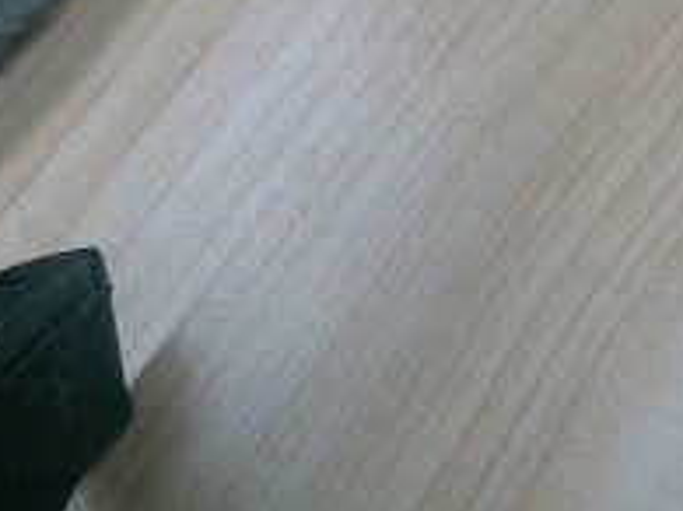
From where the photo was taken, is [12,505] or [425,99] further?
[425,99]

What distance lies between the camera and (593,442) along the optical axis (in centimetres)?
9.1

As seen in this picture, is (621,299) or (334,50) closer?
(621,299)

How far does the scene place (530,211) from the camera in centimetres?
10.5

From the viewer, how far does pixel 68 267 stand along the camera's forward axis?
0.264 ft

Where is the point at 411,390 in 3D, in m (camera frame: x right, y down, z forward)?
(0.009, 0.017, 0.096)

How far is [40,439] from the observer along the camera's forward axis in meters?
0.07

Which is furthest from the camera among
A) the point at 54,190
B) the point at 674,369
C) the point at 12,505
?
the point at 54,190

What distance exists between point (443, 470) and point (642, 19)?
78 mm

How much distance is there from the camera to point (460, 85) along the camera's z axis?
4.54 inches

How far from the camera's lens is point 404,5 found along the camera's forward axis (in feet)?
0.40

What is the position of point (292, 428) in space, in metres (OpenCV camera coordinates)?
(-0.006, 0.022, 0.096)

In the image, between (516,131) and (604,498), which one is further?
(516,131)

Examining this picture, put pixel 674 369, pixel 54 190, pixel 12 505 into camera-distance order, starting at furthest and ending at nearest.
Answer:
pixel 54 190 → pixel 674 369 → pixel 12 505

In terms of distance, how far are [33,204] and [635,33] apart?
3.69 inches

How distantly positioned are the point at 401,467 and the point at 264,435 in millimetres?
18

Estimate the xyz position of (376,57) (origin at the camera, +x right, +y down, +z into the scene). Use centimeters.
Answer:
(0.6, -3.0, 11.9)

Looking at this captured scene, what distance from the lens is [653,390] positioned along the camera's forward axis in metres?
0.09

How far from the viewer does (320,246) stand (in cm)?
10.6

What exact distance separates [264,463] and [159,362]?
0.02 metres

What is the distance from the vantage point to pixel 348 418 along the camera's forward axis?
0.10m
